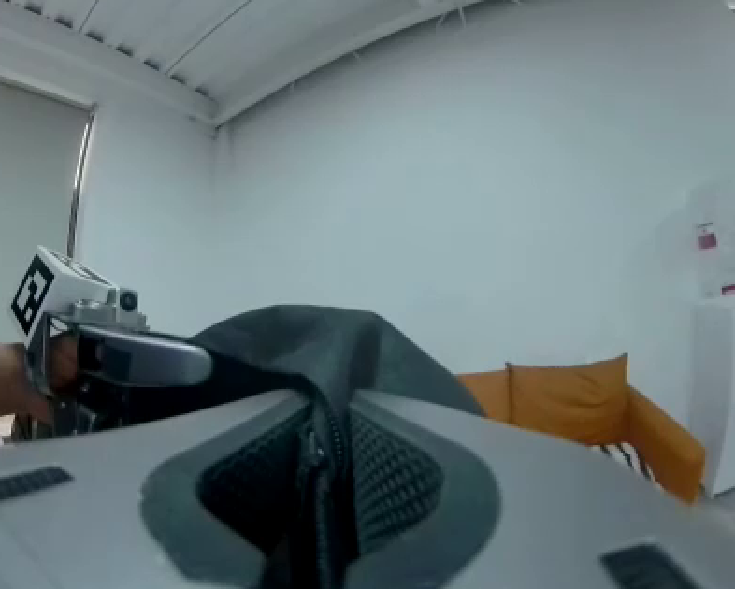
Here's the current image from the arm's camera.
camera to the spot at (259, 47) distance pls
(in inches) 53.2 in
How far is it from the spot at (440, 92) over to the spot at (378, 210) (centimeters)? 76.0 cm
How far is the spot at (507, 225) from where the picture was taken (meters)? 1.265 m
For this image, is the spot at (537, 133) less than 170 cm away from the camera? Yes
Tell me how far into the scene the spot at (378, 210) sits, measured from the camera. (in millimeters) 1488 mm
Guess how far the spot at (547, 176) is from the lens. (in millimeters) 1181 mm
